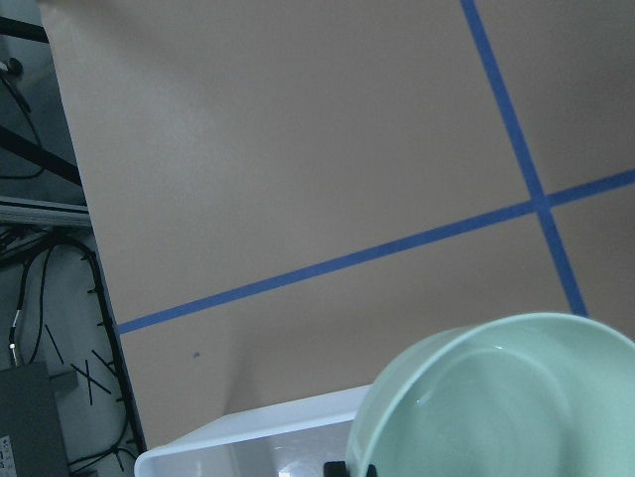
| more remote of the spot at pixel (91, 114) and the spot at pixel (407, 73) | spot at pixel (91, 114) |
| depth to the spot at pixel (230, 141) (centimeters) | 42 |
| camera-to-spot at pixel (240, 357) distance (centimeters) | 41 |
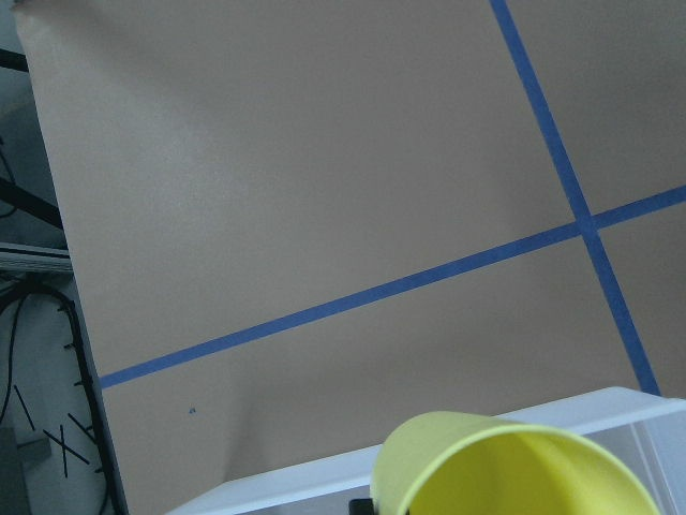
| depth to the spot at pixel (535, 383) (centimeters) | 33 |
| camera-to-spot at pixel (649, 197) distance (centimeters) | 32 |
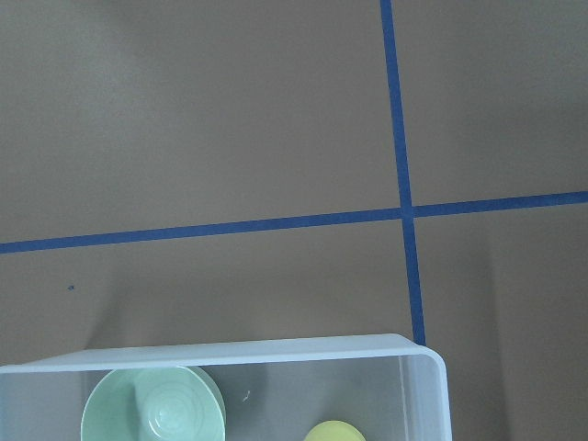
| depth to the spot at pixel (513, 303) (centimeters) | 36 |
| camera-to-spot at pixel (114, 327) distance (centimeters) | 40 |
